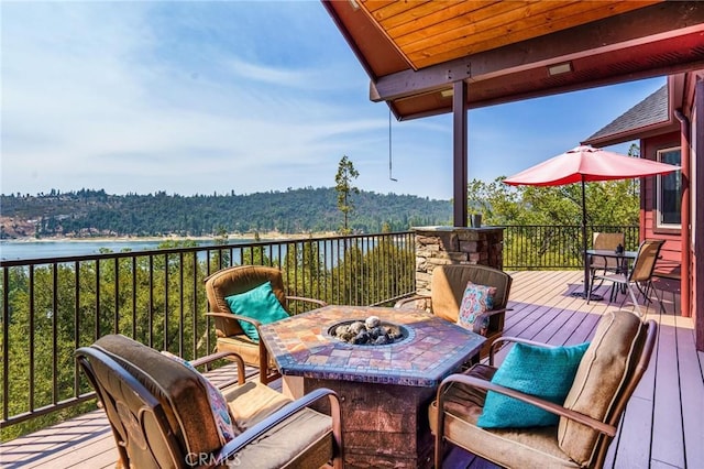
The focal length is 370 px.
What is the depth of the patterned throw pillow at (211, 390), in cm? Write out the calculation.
Edges: (167, 351), (231, 440)
Physical size ≈ 41.4 cm
Apparent size = sqrt((231 - 167)^2 + (440 - 351)^2) = 110 px
Distance from the camera = focal length * physical size / apparent size = 370 * 41.4 / 110 = 139.3 cm
